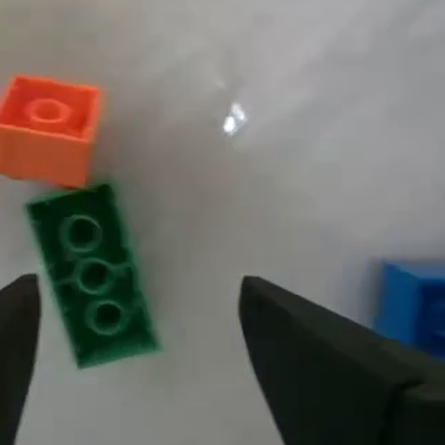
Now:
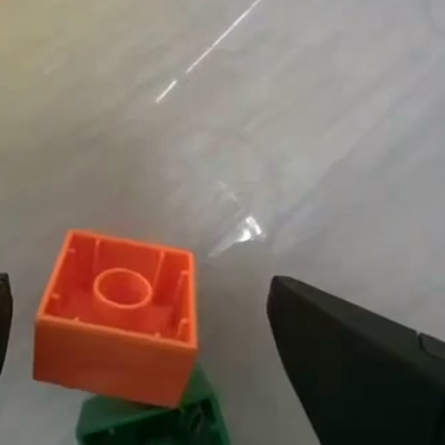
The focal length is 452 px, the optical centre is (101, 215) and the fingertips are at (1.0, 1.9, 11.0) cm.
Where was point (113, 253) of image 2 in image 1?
[45, 90]
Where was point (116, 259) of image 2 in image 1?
[46, 93]
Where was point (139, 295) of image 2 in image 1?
[59, 115]
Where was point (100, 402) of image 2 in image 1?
[44, 191]
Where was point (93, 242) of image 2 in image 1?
[34, 80]
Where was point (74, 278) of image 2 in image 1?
[15, 104]
